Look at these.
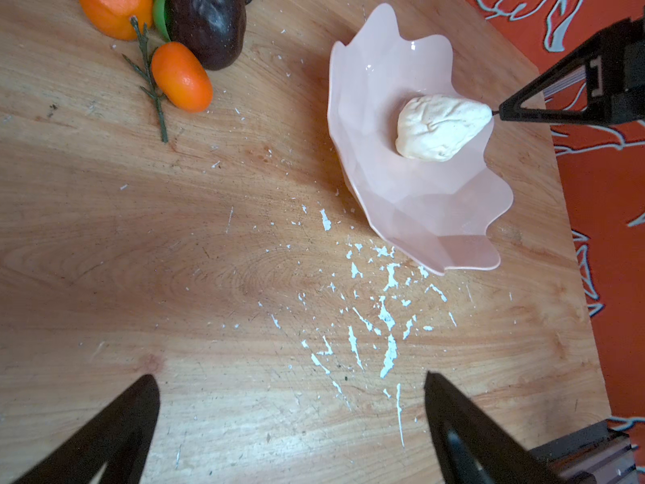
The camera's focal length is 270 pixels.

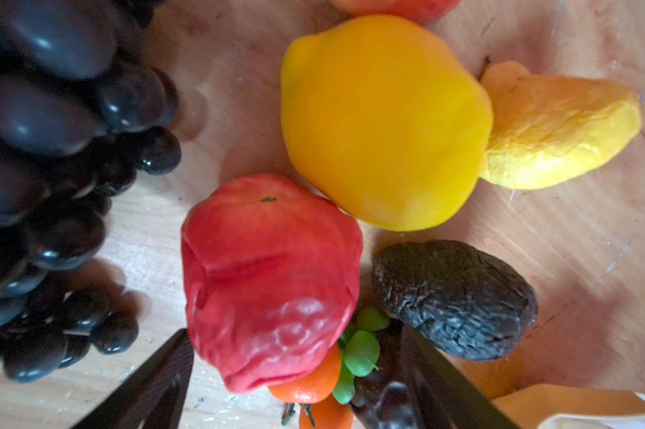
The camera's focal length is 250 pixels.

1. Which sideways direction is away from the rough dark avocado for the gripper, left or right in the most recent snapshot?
left
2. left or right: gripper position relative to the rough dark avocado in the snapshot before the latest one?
right
